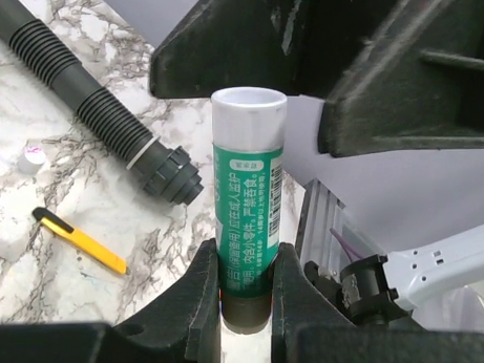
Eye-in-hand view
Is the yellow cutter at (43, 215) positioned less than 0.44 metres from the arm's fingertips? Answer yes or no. Yes
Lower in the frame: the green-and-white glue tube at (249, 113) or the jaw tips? The jaw tips
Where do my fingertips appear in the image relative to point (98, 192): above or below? Below
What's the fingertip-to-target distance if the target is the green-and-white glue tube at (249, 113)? 0.063 metres
